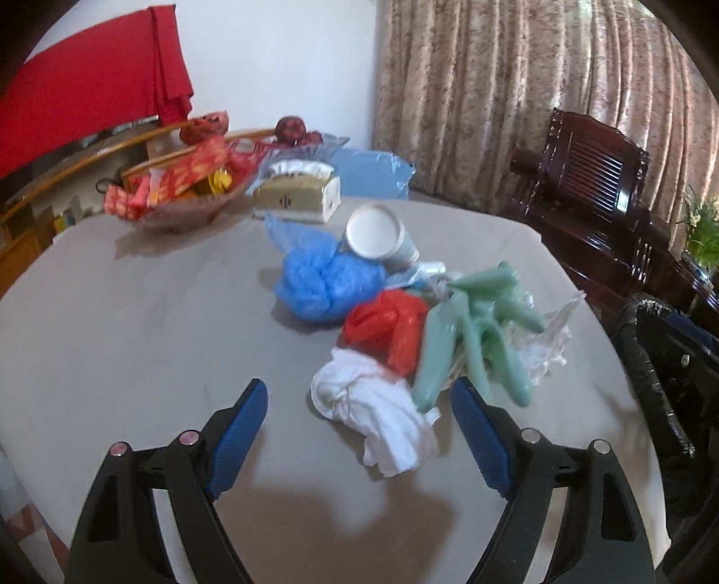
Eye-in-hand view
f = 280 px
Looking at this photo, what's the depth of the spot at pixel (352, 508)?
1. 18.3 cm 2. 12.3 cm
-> 2
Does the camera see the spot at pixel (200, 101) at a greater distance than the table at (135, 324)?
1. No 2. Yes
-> 2
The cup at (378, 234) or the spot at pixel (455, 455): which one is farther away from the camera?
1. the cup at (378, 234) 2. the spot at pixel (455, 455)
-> 1
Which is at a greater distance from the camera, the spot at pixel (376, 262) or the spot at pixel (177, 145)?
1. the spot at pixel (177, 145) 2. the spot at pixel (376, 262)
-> 1
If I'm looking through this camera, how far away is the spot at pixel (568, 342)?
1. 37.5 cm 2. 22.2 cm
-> 2
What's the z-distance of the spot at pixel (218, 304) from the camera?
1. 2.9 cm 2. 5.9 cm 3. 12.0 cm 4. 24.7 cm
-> 4
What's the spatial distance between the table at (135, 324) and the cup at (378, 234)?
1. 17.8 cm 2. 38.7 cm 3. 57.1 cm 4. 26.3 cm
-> 4
